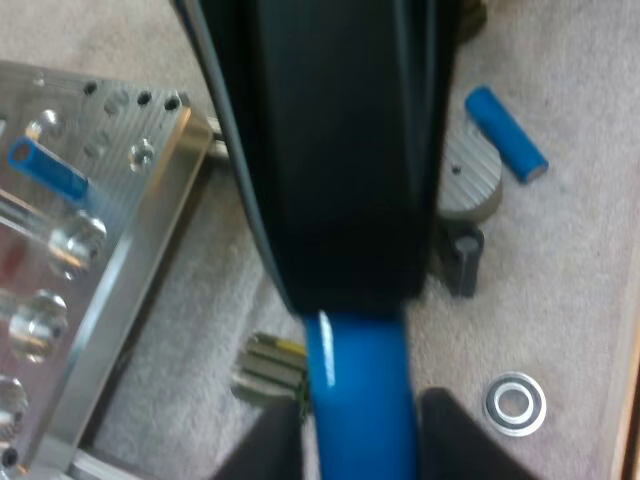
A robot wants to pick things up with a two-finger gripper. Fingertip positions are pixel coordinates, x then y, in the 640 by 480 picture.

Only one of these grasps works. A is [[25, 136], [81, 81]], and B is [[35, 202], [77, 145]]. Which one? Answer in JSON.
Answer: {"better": "B", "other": "misses"}

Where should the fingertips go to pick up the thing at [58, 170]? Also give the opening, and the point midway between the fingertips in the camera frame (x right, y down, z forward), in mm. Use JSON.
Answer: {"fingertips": [[40, 204], [78, 147]], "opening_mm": 40, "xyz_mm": [-160, -44, 360]}

